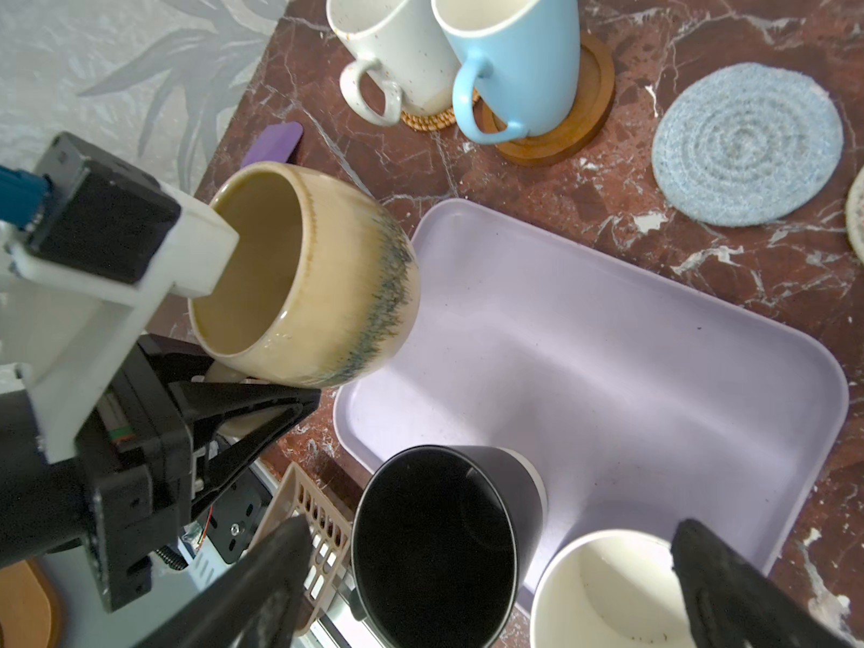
Input: Is the gripper going to be short of the tray located at 670,406 even after moving 0.2 m in the direction it points? Answer yes or no.
Output: No.
Input: camera view, up or down, to get the fingers pointed at the cream-yellow mug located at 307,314
Answer in a sentence.
Output: Move up in the image.
Input: Please give the horizontal and the vertical move that line up the jaws with the grey-blue coaster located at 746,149. Round it. Answer in a sentence.
Output: Shift it 0.17 m to the right and 0.08 m up.
Input: Tell me how far the end effector's fingertips are from the black cup. Round it. Tell me briefly.
Output: roughly 0.17 m
Input: What's the forward offset of the cream-yellow mug from the fingertips along the tool axis? Round it. Tell me briefly.
Output: Roughly 0.07 m.
Input: If the gripper moves 0.36 m in the direction it points, is it still short of the grey-blue coaster, or not? Answer yes or no.
Output: No.
Input: The cream-yellow mug sits on which side of the fingers, left or right? Answer in a sentence.
Output: For the cream-yellow mug, it's left.
